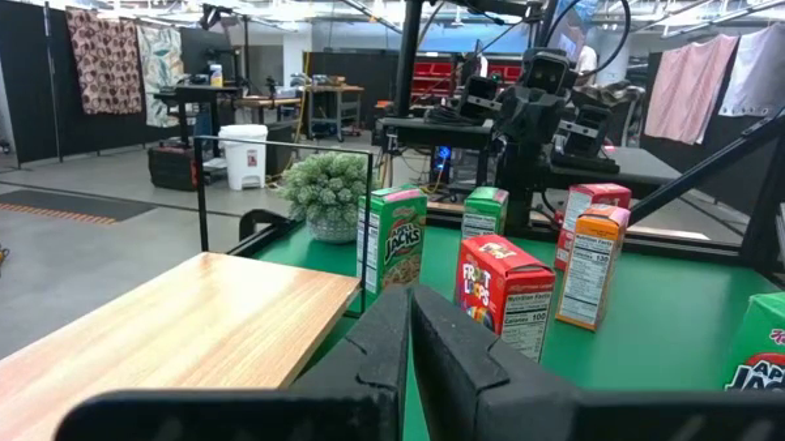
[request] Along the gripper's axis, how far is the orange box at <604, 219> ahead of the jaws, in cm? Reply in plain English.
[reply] In the pointing direction, the distance still to close between the jaws and the orange box at <604, 219> is 29.8 cm.
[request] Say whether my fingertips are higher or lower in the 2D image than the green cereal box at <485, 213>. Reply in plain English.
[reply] The fingertips are lower in the 2D image.
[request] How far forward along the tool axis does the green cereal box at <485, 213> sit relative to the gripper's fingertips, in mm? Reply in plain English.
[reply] The forward offset of the green cereal box at <485, 213> from the gripper's fingertips along the approach axis is 365 mm.
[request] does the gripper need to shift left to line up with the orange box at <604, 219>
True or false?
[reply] false
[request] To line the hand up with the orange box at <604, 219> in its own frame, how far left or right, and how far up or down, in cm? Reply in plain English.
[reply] To center the orange box at <604, 219> on the tool axis, the gripper moves 21.9 cm to the right and 7.8 cm down.
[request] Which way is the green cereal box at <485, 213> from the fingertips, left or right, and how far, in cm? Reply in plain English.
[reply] Compared with the fingertips, the green cereal box at <485, 213> sits off to the side by 11.9 cm to the right.
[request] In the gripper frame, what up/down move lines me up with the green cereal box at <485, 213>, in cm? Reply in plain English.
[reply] The up/down offset of the green cereal box at <485, 213> from the tool axis, in the gripper frame, is 9.3 cm down.
